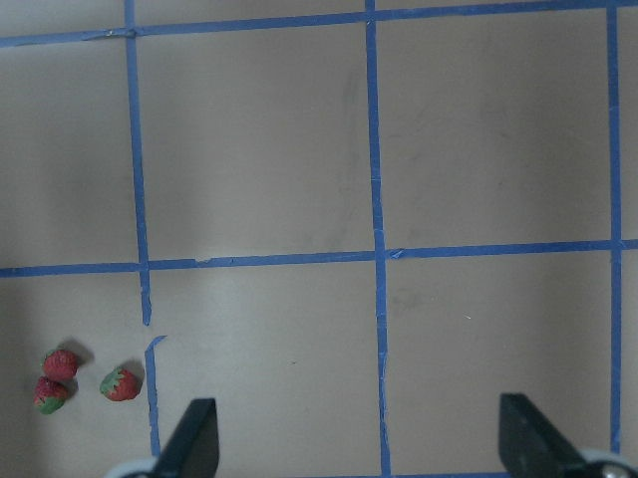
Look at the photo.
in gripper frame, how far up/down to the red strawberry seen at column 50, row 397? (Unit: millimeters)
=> 132 mm down
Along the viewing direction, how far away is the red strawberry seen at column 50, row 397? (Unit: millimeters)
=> approx. 465 mm
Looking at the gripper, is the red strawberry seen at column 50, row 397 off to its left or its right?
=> left
